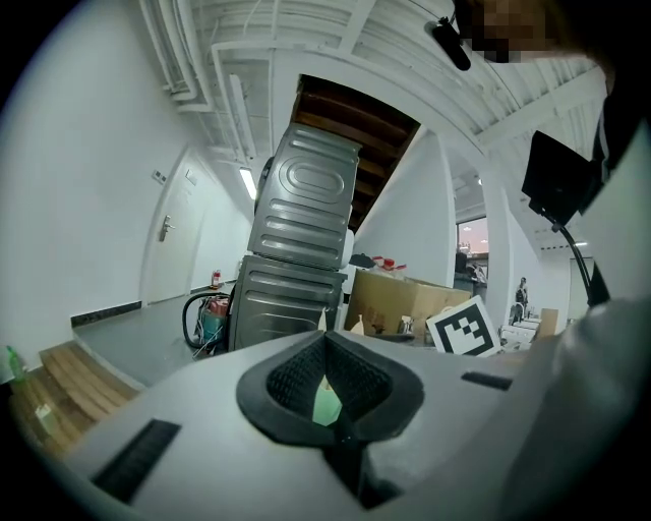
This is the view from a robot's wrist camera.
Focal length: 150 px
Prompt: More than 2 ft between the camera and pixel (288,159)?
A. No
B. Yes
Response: B.

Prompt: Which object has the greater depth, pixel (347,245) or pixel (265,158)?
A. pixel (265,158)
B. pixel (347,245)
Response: A.

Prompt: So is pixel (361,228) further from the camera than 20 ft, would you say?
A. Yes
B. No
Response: B.

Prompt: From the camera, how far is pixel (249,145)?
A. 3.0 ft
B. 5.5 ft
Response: B.

